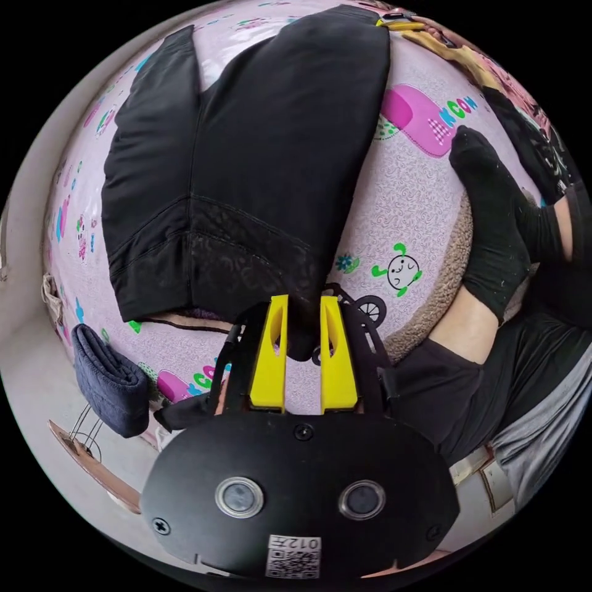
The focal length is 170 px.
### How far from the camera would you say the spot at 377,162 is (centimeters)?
16.5

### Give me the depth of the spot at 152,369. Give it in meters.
0.323

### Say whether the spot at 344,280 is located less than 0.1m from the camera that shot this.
no

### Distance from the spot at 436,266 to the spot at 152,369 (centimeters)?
62.7

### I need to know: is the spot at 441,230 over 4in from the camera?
yes

